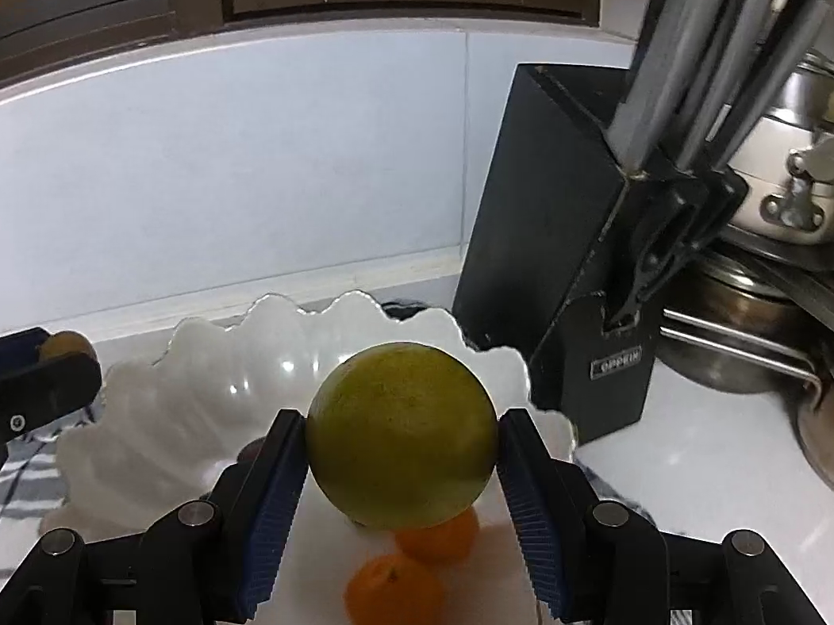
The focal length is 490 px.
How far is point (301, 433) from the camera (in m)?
0.112
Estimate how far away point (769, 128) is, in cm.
25.7
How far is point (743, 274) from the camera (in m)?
0.291
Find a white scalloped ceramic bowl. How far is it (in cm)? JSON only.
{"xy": [181, 413], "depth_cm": 29.6}
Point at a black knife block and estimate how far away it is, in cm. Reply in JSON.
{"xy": [547, 259], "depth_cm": 25.7}
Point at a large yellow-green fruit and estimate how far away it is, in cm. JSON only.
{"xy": [401, 423], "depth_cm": 10.0}
